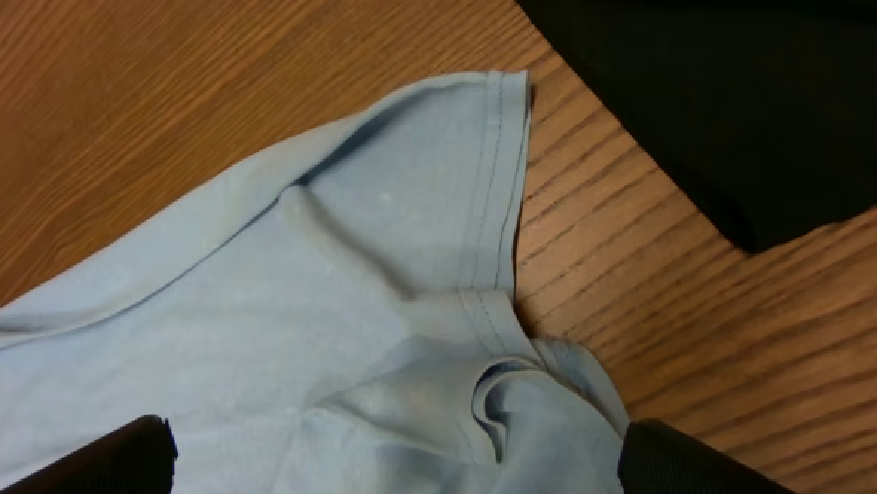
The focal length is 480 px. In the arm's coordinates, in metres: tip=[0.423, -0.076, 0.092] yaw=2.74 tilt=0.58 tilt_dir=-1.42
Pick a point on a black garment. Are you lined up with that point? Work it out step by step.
Black garment: at (733, 82)
Spot straight below the gripper: (474, 374)
Offset right in the image ≈ 0.087 m
Offset up in the image ≈ 0.101 m
Image right, in the arm's axes = (cos(yaw), sin(yaw)) = (cos(2.74), sin(2.74)) = (-0.920, 0.391)
Image up, in the arm's axes = (-sin(yaw), cos(yaw)) = (-0.391, -0.920)
Move = offset right × image right + offset up × image up = 0.087 × (-0.920, 0.391) + 0.101 × (-0.391, -0.920) = (-0.120, -0.059) m
New position = tip + move = (0.423, -0.076) + (-0.120, -0.059) = (0.303, -0.135) m
Distance to move = √((-0.120)² + (-0.059)²) = 0.134 m
Lined up (within 0.02 m)? 0.134 ≥ 0.02, so no
